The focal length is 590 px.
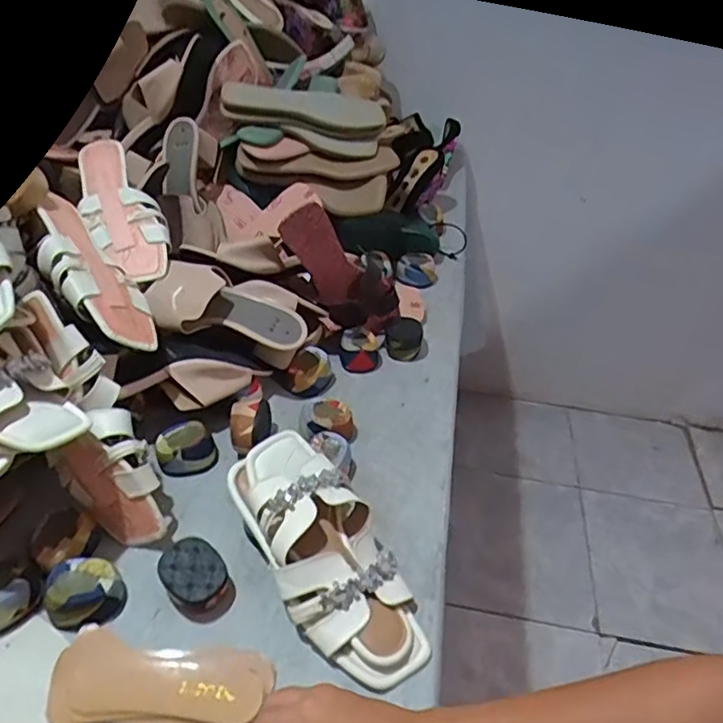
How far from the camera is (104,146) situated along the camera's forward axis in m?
0.739

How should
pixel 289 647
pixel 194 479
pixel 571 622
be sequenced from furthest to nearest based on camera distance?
1. pixel 571 622
2. pixel 194 479
3. pixel 289 647

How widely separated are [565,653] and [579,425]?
676 mm

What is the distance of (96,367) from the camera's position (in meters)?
0.549

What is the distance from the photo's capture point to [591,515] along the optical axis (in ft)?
5.112

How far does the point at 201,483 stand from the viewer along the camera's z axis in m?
0.639

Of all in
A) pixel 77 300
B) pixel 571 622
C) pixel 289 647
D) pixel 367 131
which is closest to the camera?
pixel 289 647

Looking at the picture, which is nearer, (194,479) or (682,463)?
(194,479)

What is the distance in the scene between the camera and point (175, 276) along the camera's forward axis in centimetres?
67.4

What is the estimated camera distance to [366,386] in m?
0.761

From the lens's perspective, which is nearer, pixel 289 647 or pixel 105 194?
pixel 289 647

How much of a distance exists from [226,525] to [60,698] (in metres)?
0.197

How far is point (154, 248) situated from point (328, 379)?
0.257 m

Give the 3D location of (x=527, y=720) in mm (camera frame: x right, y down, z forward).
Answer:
(100, 216, 357)

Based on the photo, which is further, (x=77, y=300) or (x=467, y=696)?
(x=467, y=696)

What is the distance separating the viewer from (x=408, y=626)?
517mm

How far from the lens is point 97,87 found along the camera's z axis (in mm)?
847

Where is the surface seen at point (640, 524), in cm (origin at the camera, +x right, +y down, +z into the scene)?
(72.8, 42.7, 154.6)

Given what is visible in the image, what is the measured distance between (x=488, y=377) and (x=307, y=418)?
122.1 centimetres

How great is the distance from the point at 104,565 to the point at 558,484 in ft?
4.420

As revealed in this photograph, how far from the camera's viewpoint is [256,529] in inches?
21.55

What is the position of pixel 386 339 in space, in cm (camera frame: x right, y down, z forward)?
(3.4, -3.0, 79.8)

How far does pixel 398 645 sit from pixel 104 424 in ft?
1.074
